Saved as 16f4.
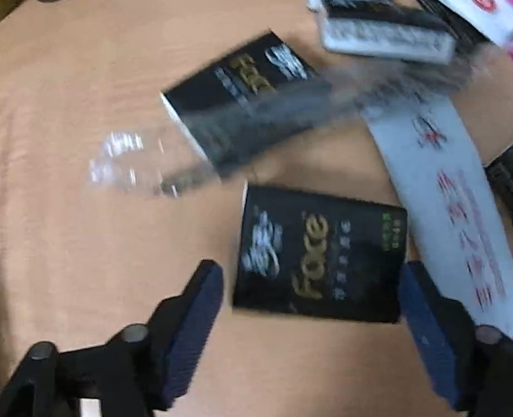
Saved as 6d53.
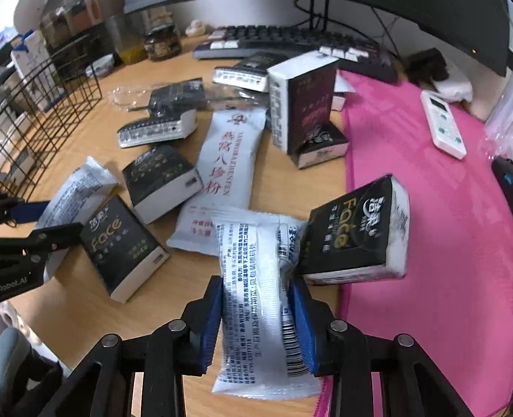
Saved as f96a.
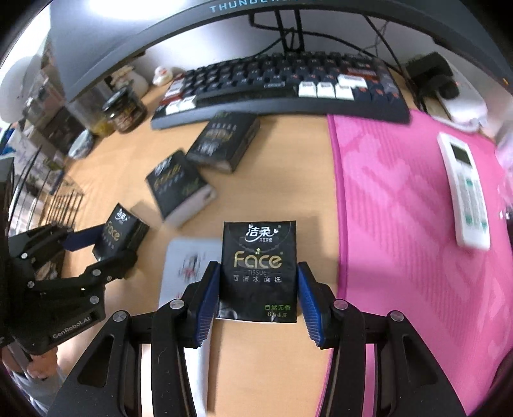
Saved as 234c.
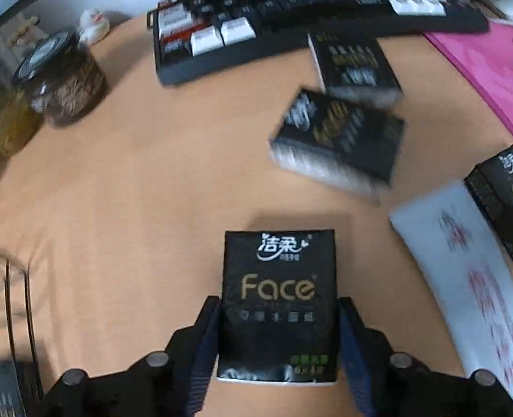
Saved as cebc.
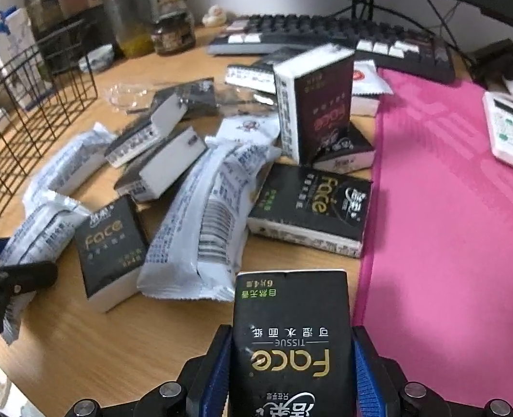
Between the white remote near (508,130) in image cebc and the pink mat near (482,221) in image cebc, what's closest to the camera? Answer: the pink mat
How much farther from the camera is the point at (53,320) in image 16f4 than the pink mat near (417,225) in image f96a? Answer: 0.02 m
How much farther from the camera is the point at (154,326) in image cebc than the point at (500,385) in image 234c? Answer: 0.11 m
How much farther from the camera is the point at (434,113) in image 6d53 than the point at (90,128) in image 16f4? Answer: 0.03 m
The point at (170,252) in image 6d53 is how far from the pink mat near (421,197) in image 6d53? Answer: 0.21 m
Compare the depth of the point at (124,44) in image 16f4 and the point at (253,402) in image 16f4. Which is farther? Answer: the point at (124,44) in image 16f4
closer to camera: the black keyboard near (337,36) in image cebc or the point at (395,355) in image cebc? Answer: the point at (395,355) in image cebc
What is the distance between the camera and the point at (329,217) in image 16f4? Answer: 0.12 m
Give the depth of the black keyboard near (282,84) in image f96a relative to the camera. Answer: 0.17 m
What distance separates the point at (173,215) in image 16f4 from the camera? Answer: 0.14 m
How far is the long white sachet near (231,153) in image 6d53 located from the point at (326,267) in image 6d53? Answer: 0.12 m
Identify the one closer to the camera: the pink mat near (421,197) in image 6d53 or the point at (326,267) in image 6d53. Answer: the point at (326,267) in image 6d53
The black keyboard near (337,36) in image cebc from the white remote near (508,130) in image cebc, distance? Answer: 0.23 m
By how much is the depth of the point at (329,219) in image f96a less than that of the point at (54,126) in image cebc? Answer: 0.20 m
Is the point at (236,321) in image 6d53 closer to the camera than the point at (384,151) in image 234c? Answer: yes
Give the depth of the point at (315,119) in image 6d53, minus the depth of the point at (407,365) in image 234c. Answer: 0.08 m
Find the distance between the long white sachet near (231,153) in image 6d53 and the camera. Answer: 0.18 m
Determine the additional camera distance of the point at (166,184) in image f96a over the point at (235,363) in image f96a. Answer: 0.05 m
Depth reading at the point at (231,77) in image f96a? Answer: 0.20 m
